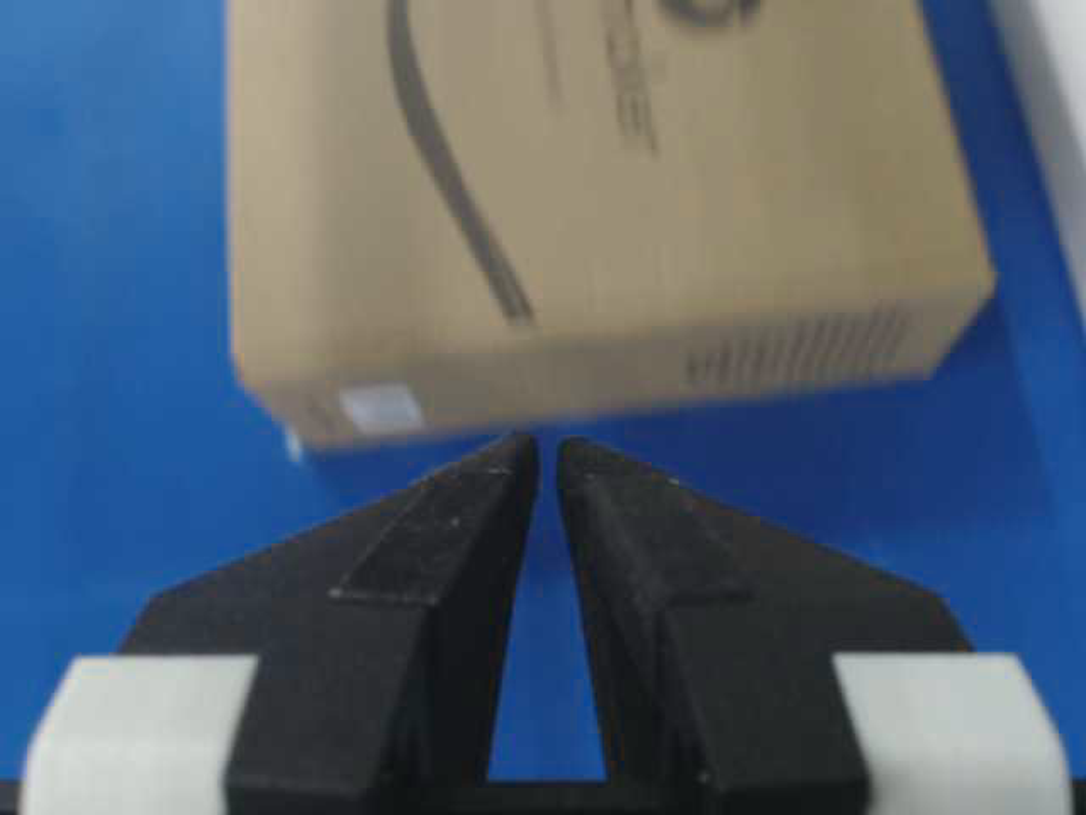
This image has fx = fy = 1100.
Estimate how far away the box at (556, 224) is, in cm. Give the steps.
Physical span ≈ 20.5 cm
Edges: (229, 224), (979, 224)
Span in pixels = 979 - 229 = 750 px
Depth = focal length · physical span / span in pixels = 1100 · 20.5 / 750 = 30.1 cm
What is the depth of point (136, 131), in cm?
39.7
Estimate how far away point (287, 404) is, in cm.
31.5
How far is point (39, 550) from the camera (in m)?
0.354
